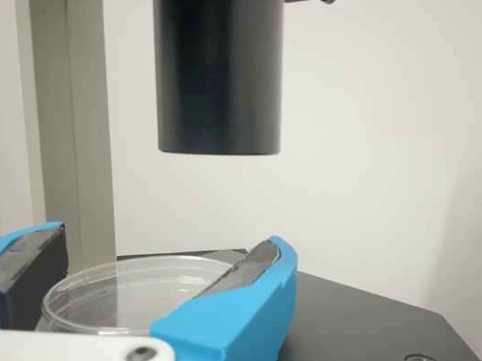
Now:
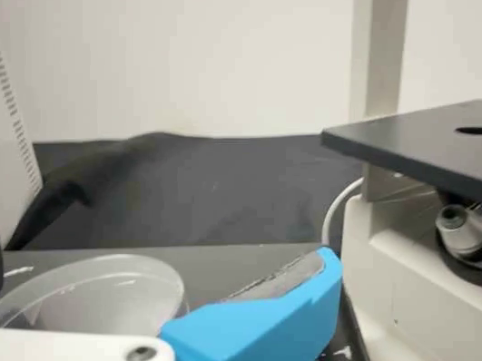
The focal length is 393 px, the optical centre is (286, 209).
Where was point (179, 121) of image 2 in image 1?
out of view
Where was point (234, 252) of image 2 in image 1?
out of view
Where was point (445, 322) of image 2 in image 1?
out of view
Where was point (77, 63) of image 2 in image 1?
out of view
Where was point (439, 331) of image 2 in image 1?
out of view
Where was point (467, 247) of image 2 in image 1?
out of view
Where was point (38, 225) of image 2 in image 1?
out of view
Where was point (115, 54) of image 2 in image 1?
out of view
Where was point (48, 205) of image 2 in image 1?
out of view
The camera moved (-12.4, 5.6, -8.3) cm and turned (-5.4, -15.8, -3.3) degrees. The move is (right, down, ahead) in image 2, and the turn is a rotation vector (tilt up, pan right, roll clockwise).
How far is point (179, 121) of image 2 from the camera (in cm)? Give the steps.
Same point in image 1: out of view, so can't triangulate
Estimated depth ~ 89.7 cm
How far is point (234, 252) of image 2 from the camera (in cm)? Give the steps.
Same point in image 1: out of view, so can't triangulate
Estimated depth ~ 23.0 cm
